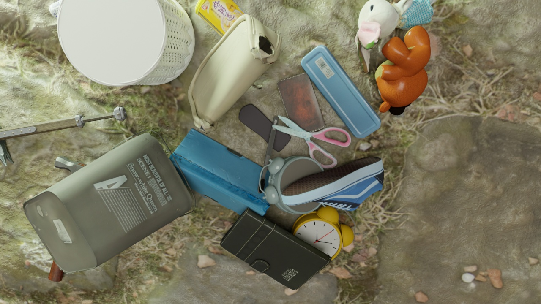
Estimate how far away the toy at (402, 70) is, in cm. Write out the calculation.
Opposite edges: (410, 28), (400, 114)
Actual span across the view ~ 16.6 cm
Apparent span = sqrt((410 - 400)**2 + (114 - 28)**2) = 87 px
Focal length ~ 390 px
Distance = focal length * actual span / apparent span = 390 * 16.6 / 87 = 74.4 cm
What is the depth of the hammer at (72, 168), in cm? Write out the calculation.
Opposite edges: (73, 161), (49, 279)
Actual span across the view ~ 27.9 cm
Apparent span = sqrt((73 - 49)**2 + (279 - 161)**2) = 120 px
Distance = focal length * actual span / apparent span = 390 * 27.9 / 120 = 90.7 cm
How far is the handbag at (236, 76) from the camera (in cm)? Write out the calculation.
Opposite edges: (278, 34), (193, 123)
Actual span across the view ~ 22.5 cm
Apparent span = sqrt((278 - 193)**2 + (123 - 34)**2) = 123 px
Distance = focal length * actual span / apparent span = 390 * 22.5 / 123 = 71.3 cm
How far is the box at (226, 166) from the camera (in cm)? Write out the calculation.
Opposite edges: (173, 152), (269, 205)
Actual span across the view ~ 24.0 cm
Apparent span = sqrt((269 - 173)**2 + (205 - 152)**2) = 110 px
Distance = focal length * actual span / apparent span = 390 * 24.0 / 110 = 85.1 cm
